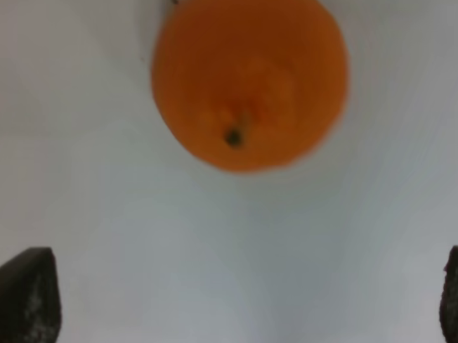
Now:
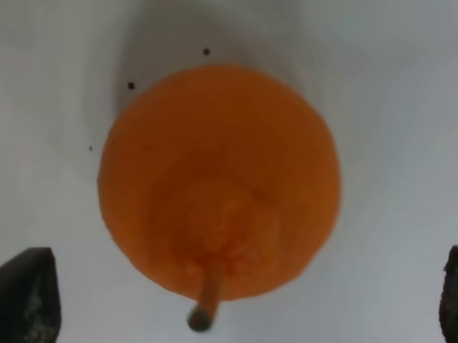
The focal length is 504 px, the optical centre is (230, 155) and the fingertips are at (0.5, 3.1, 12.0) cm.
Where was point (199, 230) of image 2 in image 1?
[232, 84]
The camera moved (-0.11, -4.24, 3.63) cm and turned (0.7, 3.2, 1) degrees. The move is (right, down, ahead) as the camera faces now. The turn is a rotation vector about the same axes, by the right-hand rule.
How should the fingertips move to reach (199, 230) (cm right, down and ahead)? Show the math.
Match in image 1: (232, 84)
Lens distortion: small
With the camera's turn undone = (232, 84) rotated by (-0.7, -3.2, -1) degrees = (203, 90)
Disparity in y = 90 - 230 = -140 px
Pixels from centre = 90 - 155 = -65 px
Depth = (focal length * move down - pixels from centre * move ahead) / disparity = (504 * (-4.24) - (-65) * 3.63) / (-140) = (-2136.96 - (-235.95)) / (-140) = -1901.01 / (-140) = 13.6 cm
Right of the camera = (x - centre x) * depth / focal length = (199 - 230) * 13.6 / 504 = -0.8 cm
Down from the camera = (y - centre y) * depth / focal length = (230 - 155) * 13.6 / 504 = 2.0 cm
From the fingertips = (right, down, depth) - fingertips = (-0.8, 2.0, 13.6) - (0.5, 3.1, 12.0) = (-1.3, -1.1, 1.6) cm
Is that point where the fingertips would close? no
